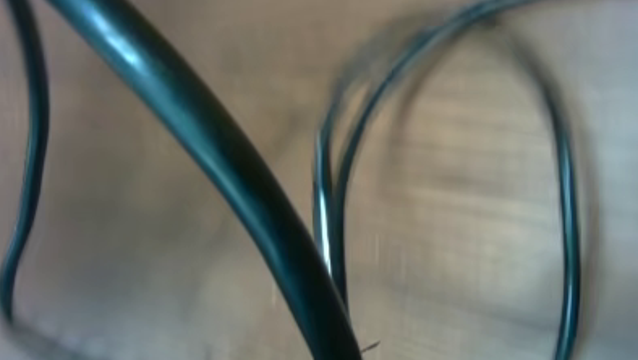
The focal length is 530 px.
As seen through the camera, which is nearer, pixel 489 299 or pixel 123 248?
pixel 489 299

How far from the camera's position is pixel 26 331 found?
15.84 inches

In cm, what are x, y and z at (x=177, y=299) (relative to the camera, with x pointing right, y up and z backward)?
(-7.5, -6.4, -29.0)

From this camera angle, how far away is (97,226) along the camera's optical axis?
33.7 centimetres

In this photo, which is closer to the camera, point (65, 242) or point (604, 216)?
point (604, 216)

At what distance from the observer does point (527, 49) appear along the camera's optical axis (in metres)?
0.17

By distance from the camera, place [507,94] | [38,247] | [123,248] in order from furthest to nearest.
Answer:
[38,247] > [123,248] > [507,94]

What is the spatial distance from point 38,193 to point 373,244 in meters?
0.28

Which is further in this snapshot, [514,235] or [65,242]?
[65,242]

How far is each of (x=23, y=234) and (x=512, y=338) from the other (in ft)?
1.17

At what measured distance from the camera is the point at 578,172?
158mm

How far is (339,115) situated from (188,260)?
0.394 ft

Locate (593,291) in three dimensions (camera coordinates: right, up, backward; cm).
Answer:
(8.7, -3.5, -15.5)

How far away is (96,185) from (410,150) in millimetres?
219

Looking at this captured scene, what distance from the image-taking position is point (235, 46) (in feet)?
0.84

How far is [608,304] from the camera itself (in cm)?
15.2

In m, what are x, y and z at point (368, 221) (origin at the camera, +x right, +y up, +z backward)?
(0.020, -0.017, -0.210)

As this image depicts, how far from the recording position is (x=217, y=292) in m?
0.27

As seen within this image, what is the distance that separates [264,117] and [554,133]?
0.427 ft

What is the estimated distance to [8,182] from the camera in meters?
0.41

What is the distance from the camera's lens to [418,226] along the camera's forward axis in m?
0.20

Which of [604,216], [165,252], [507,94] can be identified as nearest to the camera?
[604,216]

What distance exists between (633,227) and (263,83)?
165 millimetres
